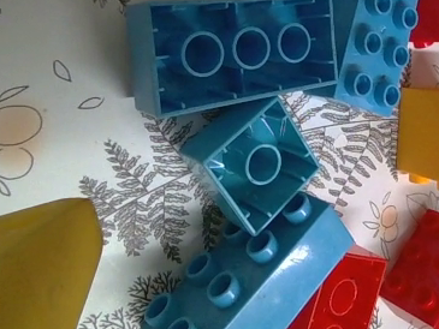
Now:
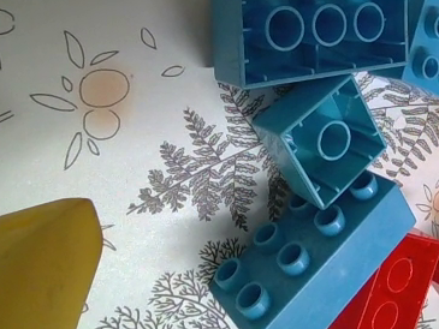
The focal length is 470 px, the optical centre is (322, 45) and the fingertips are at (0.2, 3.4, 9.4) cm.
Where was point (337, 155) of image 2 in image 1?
[267, 179]
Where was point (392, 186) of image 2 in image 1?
[326, 207]
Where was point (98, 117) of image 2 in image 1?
[7, 155]
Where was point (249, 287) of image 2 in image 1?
[177, 324]
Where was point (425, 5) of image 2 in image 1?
[354, 22]
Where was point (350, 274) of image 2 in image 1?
[285, 301]
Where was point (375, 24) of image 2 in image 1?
[302, 44]
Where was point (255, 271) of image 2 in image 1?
[186, 305]
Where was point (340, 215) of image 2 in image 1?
[273, 240]
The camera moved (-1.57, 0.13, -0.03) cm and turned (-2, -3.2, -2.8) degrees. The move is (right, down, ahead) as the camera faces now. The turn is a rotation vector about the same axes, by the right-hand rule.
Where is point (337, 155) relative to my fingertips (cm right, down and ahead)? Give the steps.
In image 1: (267, 179)
Lens distortion: small
Without the rotation = (267, 179) rotated by (2, 3.2, 2.8) degrees = (288, 159)
Disparity in x = 288 − 337 = -49 px
Pixels from centre = 288 − 322 = -34 px
Depth = (focal length × move right − pixels from centre × move ahead) / disparity = (470 × (-1.57) − (-34) × (-0.03)) / (-49) = (-737.9 − 1.02) / (-49) = -738.92 / (-49) = 15.1 cm
Right of the camera = (x − centre x) × depth / focal length = (337 − 322) × 15.1 / 470 = 0.5 cm
Down from the camera = (y − centre y) × depth / focal length = (155 − 45) × 15.1 / 470 = 3.5 cm
From the fingertips = (right, down, depth) − fingertips = (0.5, 3.5, 15.1) − (0.2, 3.4, 9.4) = (0.3, 0.1, 5.7) cm
Would the fingertips close on that exact spot? no
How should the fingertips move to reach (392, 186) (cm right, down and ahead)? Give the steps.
In image 1: (326, 207)
Lens distortion: small
Without the rotation = (326, 207) rotated by (2, 3.2, 2.8) degrees = (345, 190)
Disparity in x = 345 − 392 = -47 px
Pixels from centre = 345 − 322 = 23 px
Depth = (focal length × move right − pixels from centre × move ahead) / disparity = (470 × (-1.57) − 23 × (-0.03)) / (-47) = (-737.9 − (-0.69)) / (-47) = -737.21 / (-47) = 15.7 cm
Right of the camera = (x − centre x) × depth / focal length = (392 − 322) × 15.7 / 470 = 2.3 cm
Down from the camera = (y − centre y) × depth / focal length = (186 − 45) × 15.7 / 470 = 4.7 cm
From the fingertips = (right, down, depth) − fingertips = (2.3, 4.7, 15.7) − (0.2, 3.4, 9.4) = (2.1, 1.3, 6.3) cm
Would the fingertips close on that exact spot? no
